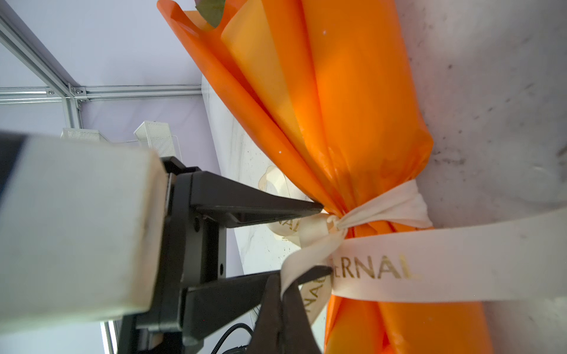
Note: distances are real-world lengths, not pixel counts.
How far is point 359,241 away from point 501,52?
0.091 metres

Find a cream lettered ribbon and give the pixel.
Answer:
(460, 263)

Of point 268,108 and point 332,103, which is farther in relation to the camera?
point 268,108

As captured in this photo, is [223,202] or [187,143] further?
[187,143]

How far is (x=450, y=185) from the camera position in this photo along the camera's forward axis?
0.100 meters

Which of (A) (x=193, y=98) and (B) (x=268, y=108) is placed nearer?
(B) (x=268, y=108)

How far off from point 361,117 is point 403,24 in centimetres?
5.2

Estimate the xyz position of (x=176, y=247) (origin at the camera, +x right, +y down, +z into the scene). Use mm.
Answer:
(-51, 35, 99)

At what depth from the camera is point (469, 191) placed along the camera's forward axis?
94 millimetres

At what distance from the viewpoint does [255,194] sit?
0.118 metres

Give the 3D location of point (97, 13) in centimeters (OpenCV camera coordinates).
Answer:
(-39.8, -32.2, 43.2)

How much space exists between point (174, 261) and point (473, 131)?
149 millimetres

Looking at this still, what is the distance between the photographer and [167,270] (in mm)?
95

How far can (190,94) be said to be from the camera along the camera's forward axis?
764 mm

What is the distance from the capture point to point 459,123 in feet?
0.302

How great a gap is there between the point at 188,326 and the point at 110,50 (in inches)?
27.77

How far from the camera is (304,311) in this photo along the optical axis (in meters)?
0.070

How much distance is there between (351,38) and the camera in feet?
0.306
